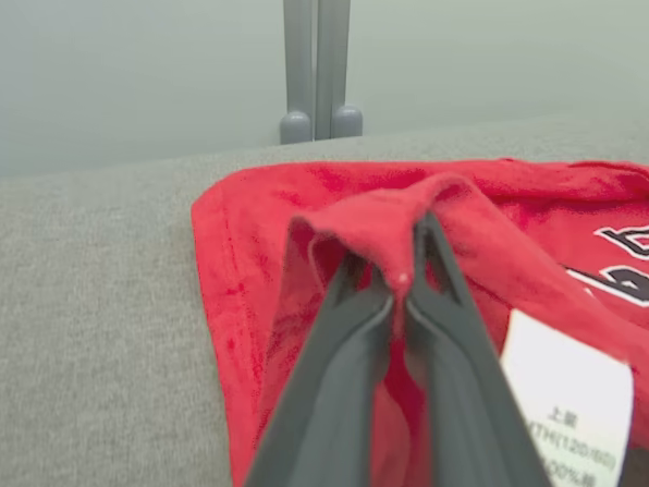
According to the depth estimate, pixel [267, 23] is 583 mm from the camera.
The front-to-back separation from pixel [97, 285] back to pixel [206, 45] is 323 mm.
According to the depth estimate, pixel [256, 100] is 640 mm from the camera.
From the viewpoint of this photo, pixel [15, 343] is 235 mm away.
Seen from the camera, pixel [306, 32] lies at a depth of 602 mm.
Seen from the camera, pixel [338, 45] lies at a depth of 622 mm.
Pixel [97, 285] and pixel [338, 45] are 461 mm apart.
